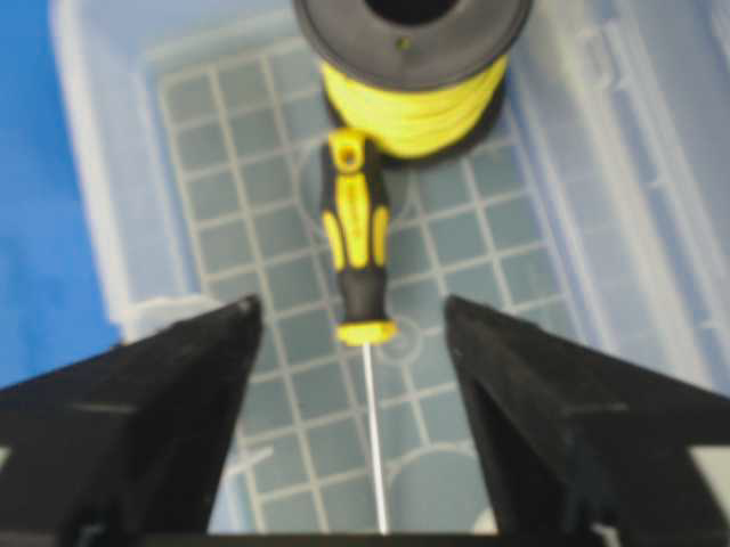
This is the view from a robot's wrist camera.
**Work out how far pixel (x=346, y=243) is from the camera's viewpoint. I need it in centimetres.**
About 29.7 centimetres.

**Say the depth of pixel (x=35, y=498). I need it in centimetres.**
7.7 centimetres or so.

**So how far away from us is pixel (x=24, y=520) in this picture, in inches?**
It's 3.0 inches away.

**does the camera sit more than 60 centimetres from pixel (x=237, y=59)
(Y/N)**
N

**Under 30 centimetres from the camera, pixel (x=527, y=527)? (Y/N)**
Y

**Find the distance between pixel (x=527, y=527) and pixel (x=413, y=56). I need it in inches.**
approx 6.8 inches

